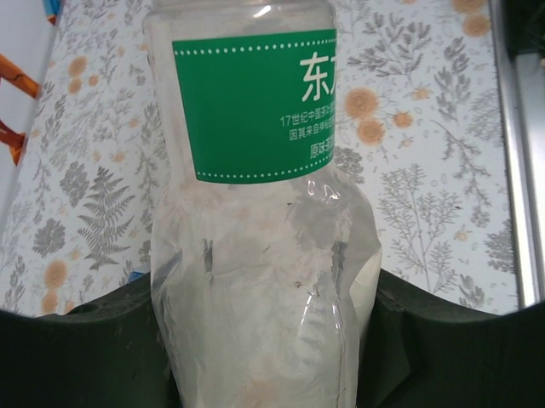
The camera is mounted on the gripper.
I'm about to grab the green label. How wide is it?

That'd be about 3.1 cm.

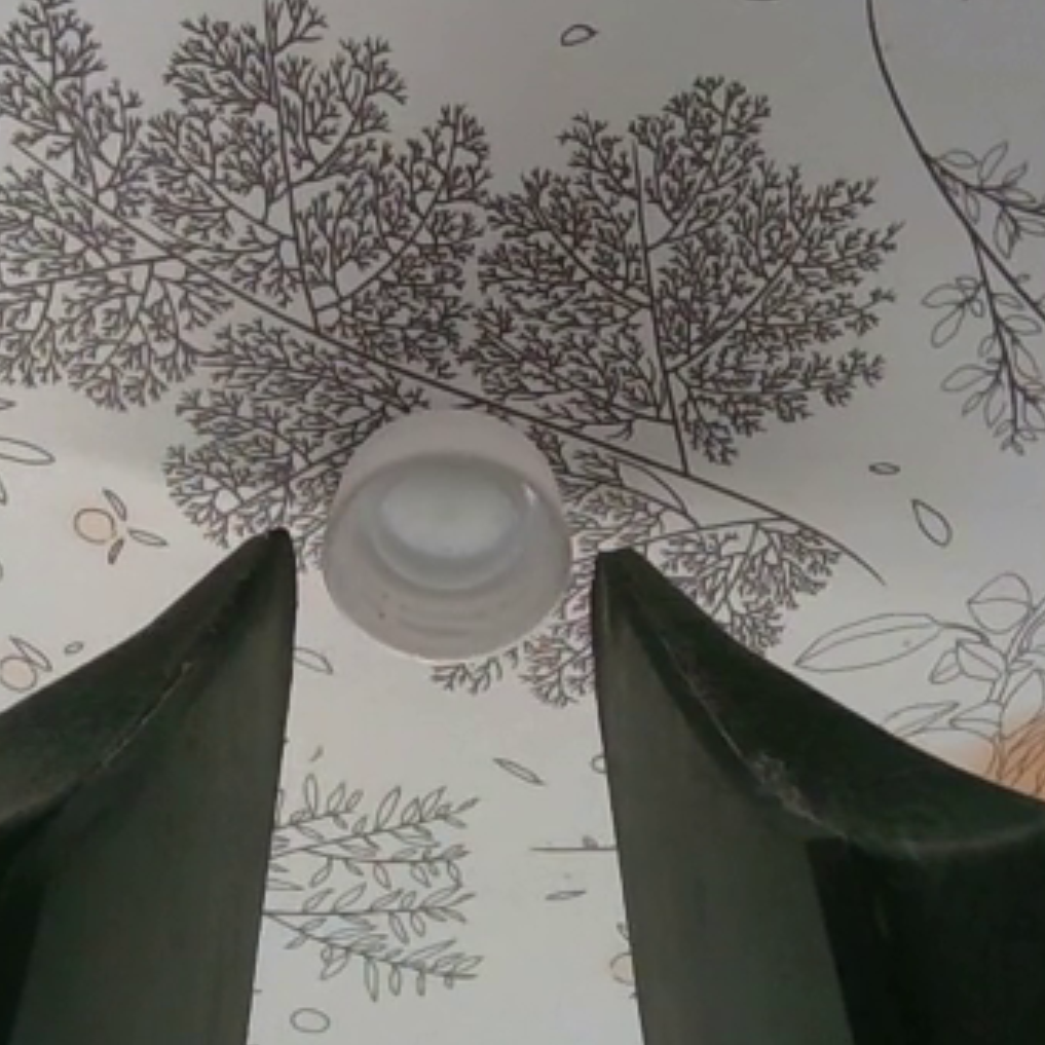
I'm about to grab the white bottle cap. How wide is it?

That'd be about 3.1 cm.

